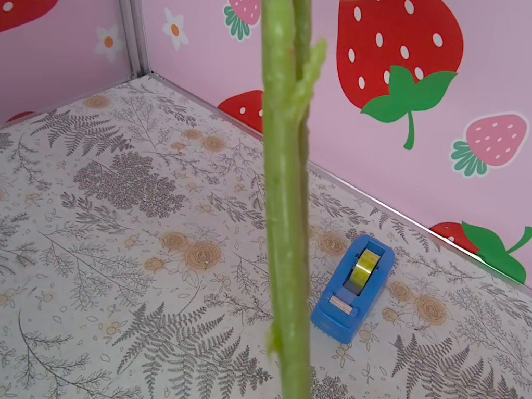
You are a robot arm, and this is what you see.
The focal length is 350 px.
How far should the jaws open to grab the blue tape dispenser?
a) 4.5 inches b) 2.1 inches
b
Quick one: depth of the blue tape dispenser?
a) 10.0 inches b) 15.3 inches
b
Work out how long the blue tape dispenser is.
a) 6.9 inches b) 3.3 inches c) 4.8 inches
c
